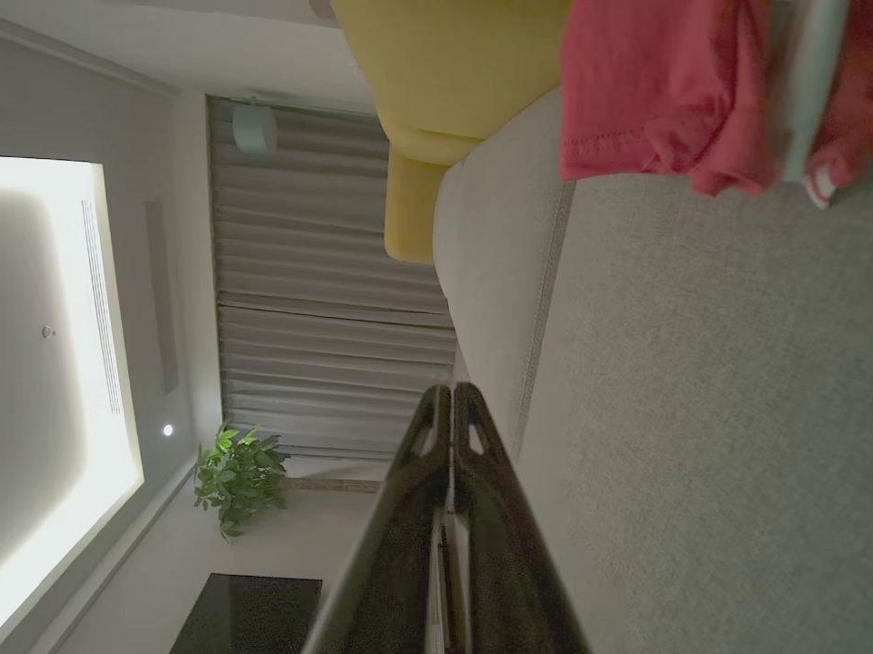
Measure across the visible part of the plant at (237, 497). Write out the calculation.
True span: about 73.5 cm
Endpoints: (234, 536), (243, 435)
Apparent span = sqrt((243 - 234)^2 + (536 - 435)^2) = 101 px
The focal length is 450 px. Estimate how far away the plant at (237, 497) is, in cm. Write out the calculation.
Depth = focal length * true span / apparent span = 450 * 73.5 / 101 = 327.5 cm
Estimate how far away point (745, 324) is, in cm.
15.7
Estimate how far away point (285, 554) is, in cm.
309.8
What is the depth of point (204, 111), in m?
3.160
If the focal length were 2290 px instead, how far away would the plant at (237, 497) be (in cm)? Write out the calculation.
Depth = focal length * true span / apparent span = 2290 * 73.5 / 101 = 1666.5 cm
